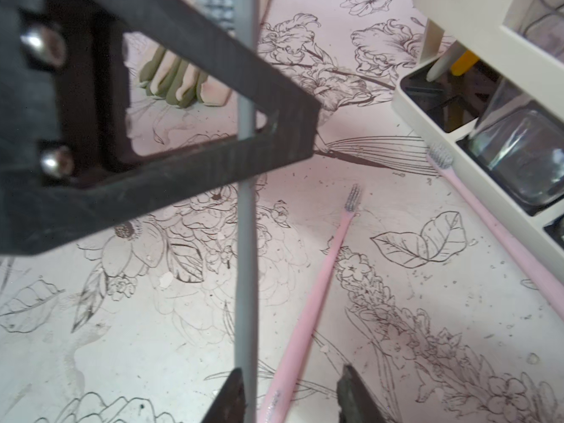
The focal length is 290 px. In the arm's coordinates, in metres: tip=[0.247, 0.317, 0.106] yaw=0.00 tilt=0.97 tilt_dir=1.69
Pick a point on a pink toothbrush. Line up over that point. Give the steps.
Pink toothbrush: pixel (274, 409)
Going straight down, the gripper lands at: (317, 387)
Gap right in the image ~ -0.025 m
Gap up in the image ~ -0.011 m
Image right, in the arm's axes = (cos(yaw), sin(yaw)) = (cos(0.00), sin(0.00)) = (1.000, 0.000)
Image up, in the arm's axes = (-sin(yaw), cos(yaw)) = (0.000, 1.000)
Move = gap right * image right + gap up * image up = -0.025 * (1.000, 0.000) + (-0.011) * (0.000, 1.000) = (-0.025, -0.011) m
Target = tip + move = (0.247, 0.317) + (-0.025, -0.011) = (0.222, 0.306) m
Length of the move = sqrt((-0.025)**2 + (-0.011)**2) = 0.027 m
Lined up before the move (within 0.02 m)? 0.027 >= 0.02, so no
